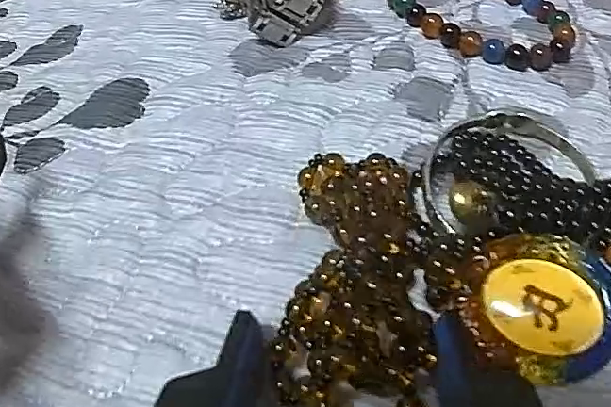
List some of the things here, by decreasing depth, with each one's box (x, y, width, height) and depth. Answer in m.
silver bangle: [420, 112, 179, 121]; 0.164 m
round yellow pendant: [481, 259, 125, 98]; 0.117 m

